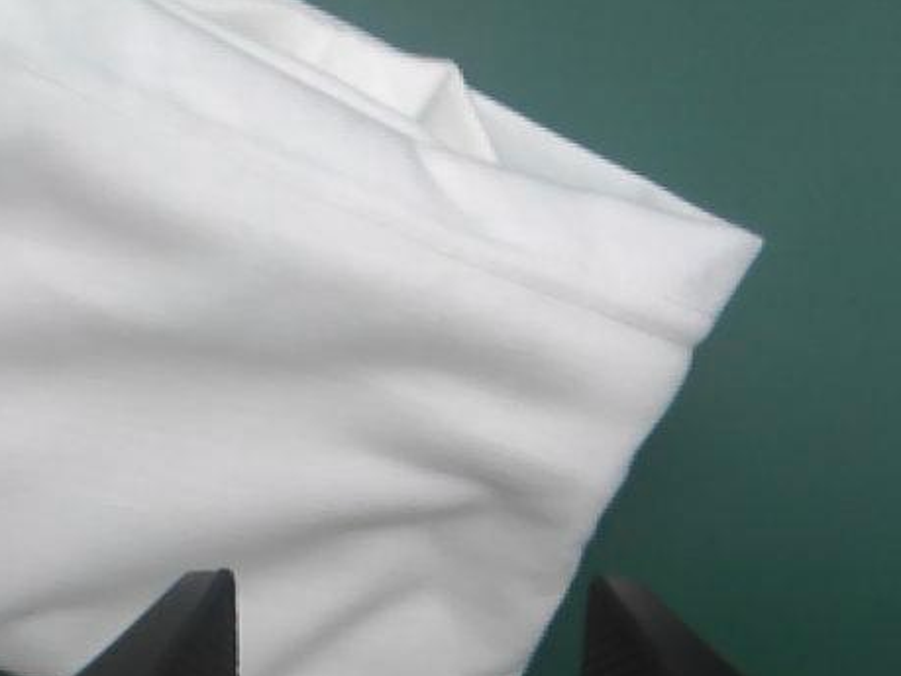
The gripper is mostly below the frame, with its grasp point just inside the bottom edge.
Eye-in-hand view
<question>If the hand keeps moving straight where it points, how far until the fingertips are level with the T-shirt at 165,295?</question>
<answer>It's 100 millimetres.</answer>
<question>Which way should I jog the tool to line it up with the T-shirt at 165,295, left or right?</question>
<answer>For the T-shirt at 165,295, it's left.</answer>
